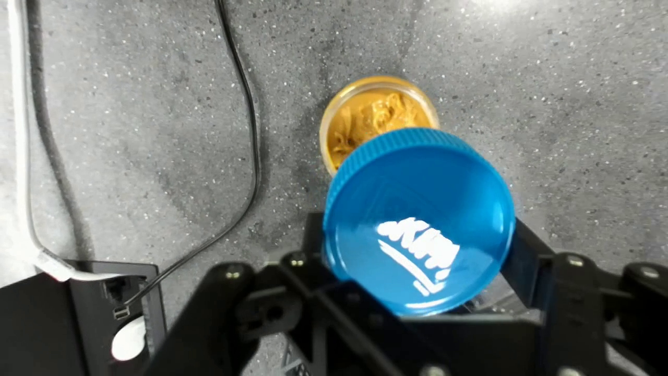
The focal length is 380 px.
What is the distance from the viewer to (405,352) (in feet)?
0.24

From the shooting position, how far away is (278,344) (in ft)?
1.35

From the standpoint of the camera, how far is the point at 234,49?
12.68 inches

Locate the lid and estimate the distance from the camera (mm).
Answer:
(417,219), 148 mm

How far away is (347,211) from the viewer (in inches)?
5.82

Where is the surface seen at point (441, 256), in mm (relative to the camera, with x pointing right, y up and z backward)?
(41, -26, -151)

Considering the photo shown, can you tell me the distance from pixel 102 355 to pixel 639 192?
1.870 feet

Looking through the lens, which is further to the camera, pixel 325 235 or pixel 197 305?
pixel 325 235

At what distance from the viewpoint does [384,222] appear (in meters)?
0.15

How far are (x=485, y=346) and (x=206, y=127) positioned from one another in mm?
315

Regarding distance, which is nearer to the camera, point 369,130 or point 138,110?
point 369,130

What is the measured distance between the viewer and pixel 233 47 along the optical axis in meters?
0.32

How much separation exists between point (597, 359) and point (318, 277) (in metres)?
0.07

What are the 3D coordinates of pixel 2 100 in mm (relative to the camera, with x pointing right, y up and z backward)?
(-310, 82, -355)

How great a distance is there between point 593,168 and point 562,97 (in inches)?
2.76

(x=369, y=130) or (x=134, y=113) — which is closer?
(x=369, y=130)

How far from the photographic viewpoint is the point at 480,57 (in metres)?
0.31

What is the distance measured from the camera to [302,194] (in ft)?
1.18
